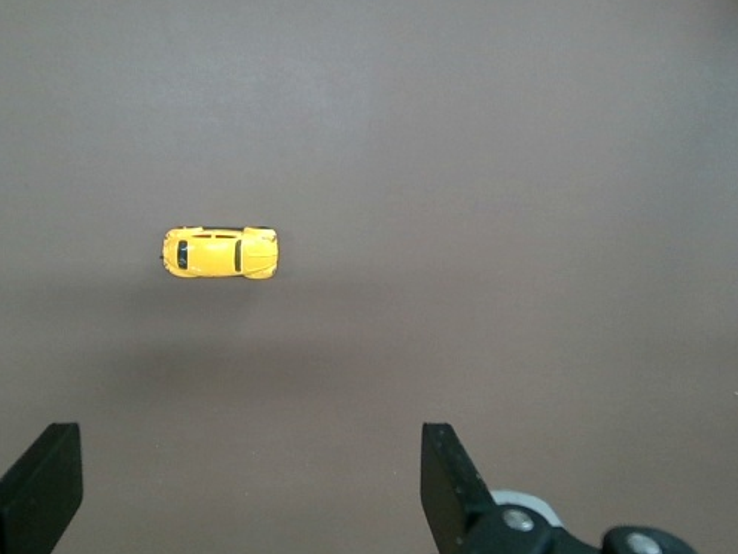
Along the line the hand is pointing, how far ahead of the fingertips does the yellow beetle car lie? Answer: About 35.9cm
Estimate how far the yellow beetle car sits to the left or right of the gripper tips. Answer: Left: 7.7cm
